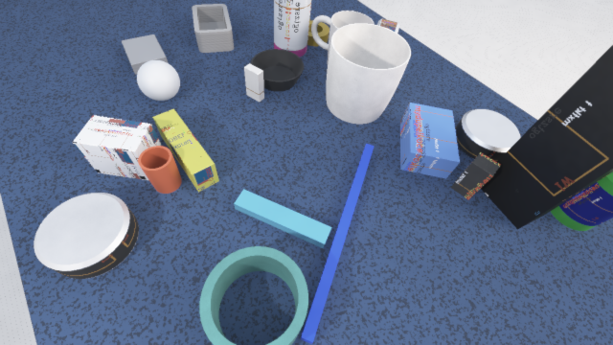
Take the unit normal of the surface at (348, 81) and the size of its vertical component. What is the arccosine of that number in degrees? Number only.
89
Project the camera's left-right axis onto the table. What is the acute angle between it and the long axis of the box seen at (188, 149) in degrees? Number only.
52
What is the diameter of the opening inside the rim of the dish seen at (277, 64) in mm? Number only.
81
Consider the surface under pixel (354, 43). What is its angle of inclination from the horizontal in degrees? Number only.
89
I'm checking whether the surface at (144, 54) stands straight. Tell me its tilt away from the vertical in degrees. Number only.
90
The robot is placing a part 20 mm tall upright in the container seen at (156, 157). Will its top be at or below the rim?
Yes
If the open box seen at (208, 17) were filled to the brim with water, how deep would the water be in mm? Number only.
30
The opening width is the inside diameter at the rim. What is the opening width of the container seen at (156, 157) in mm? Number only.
30
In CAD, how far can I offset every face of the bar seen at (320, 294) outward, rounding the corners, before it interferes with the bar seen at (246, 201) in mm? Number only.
7
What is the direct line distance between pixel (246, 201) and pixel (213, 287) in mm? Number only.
113
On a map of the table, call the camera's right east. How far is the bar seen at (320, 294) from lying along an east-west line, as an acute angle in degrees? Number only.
70
